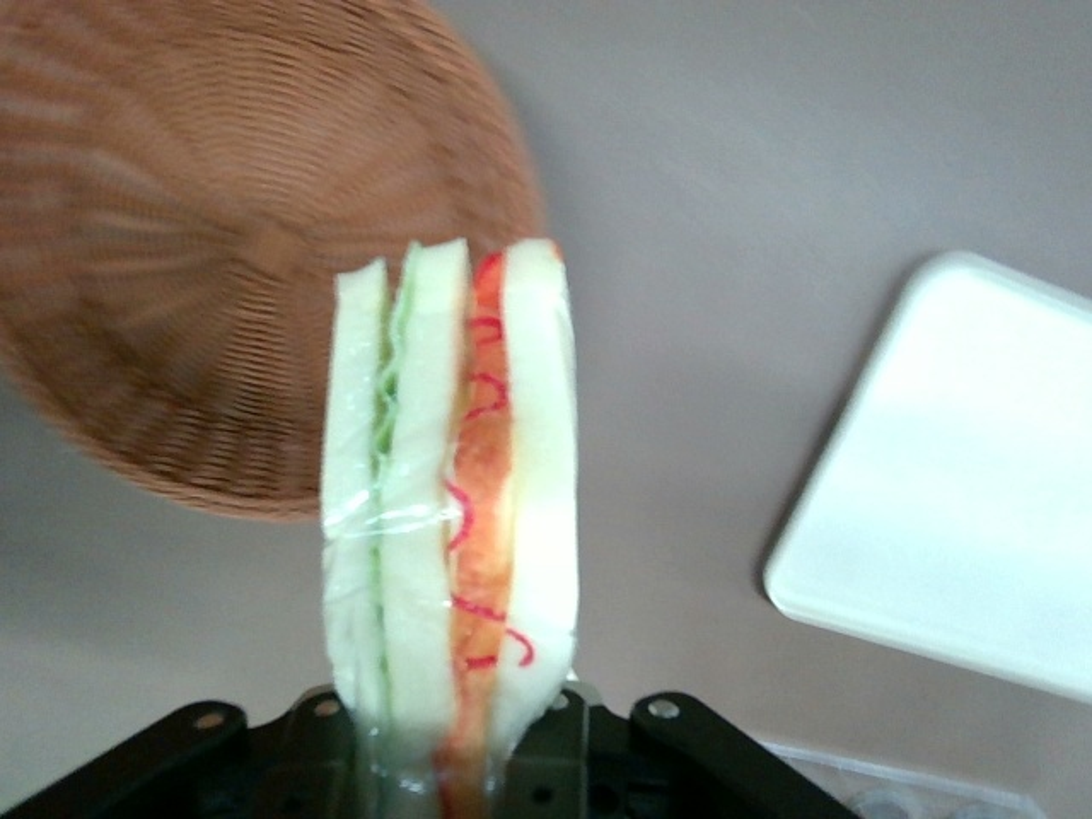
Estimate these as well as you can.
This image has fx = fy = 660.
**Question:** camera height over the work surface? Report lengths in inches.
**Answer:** The lens's height over the work surface is 16 in.

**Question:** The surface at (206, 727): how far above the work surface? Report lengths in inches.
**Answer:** Relative to the work surface, the height of the surface at (206, 727) is 13 in.

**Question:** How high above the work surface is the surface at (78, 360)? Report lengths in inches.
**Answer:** Relative to the work surface, the height of the surface at (78, 360) is 1 in.

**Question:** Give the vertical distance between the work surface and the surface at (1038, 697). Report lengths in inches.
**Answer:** Relative to the work surface, the height of the surface at (1038, 697) is 0 in.

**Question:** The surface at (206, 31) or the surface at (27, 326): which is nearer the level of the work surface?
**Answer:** Of the surface at (206, 31) and the surface at (27, 326), the surface at (206, 31) is lower.

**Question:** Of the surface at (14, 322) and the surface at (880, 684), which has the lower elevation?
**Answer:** The one that's lower is the surface at (880, 684).

